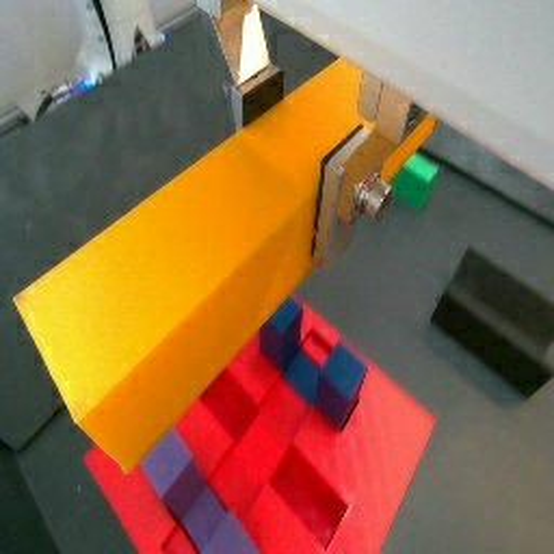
Q: distance between the spot at pixel (x=102, y=483) and the spot at pixel (x=358, y=150), in cm? A rough figure will do. Roughly 30 centimetres.
How far off is the spot at pixel (x=284, y=232) from whoever took this picture, in cm? A rough figure will do. That's 13 centimetres.
I'd like to know which is nearer the camera: the spot at pixel (x=236, y=373) or the spot at pixel (x=358, y=150). The spot at pixel (x=358, y=150) is in front.
distance from the spot at pixel (x=308, y=120) to the spot at pixel (x=262, y=332), in cm? A rough figure will do. ~20 centimetres
Is the spot at pixel (x=308, y=120) nearer to the point the photo was taken from than the spot at pixel (x=472, y=433)? Yes or no? Yes.
how far is it the spot at pixel (x=472, y=433) to the spot at pixel (x=236, y=373)
I need it in cm. A rough figure will do. Around 26 centimetres.
How far does the spot at pixel (x=262, y=332) lie from the point of view of this shot, in cm? A rough figure will do. 32 centimetres.
Tell me the distance from the viewpoint to the spot at pixel (x=102, y=483). I need it in cm. A rough figure will do. Roughly 29 centimetres.
